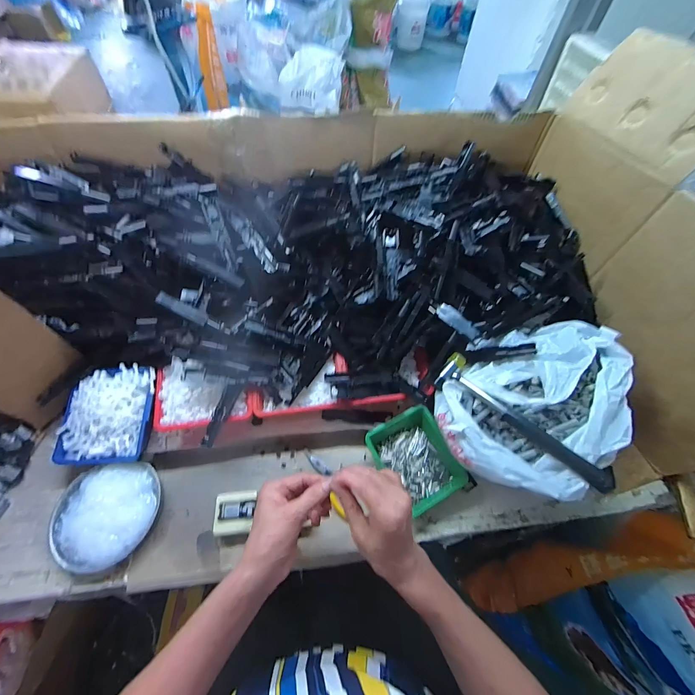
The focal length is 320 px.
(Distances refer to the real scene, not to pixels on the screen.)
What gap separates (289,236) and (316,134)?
0.176 meters

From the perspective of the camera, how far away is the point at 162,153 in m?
0.513

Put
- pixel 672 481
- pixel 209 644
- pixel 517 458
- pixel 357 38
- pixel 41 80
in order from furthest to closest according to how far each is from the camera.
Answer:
pixel 357 38
pixel 41 80
pixel 672 481
pixel 517 458
pixel 209 644

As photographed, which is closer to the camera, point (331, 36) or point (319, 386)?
point (319, 386)

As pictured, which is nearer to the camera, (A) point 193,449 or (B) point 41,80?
(A) point 193,449

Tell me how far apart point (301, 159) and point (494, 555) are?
1100mm

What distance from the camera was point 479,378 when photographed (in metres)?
0.479

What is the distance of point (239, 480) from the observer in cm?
49.2

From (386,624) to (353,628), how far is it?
0.162 ft

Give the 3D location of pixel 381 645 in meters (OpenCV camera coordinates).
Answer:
(0.048, 0.418, 0.455)

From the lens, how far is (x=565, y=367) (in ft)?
1.483

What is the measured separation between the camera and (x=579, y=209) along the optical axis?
539 millimetres

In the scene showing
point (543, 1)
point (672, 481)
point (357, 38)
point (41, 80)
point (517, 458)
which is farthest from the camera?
point (357, 38)

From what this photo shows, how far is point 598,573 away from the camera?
2.240ft

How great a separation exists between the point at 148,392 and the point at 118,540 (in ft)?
0.649

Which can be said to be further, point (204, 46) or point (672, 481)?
point (204, 46)

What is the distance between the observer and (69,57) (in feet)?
2.417

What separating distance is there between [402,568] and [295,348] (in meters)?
0.331

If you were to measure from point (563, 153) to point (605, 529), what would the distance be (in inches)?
31.50

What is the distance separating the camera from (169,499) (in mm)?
471

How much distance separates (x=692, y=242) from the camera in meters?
0.409

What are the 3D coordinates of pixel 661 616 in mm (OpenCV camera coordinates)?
(560, 480, 583)

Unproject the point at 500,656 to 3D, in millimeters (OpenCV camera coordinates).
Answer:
(159, 321, 339)
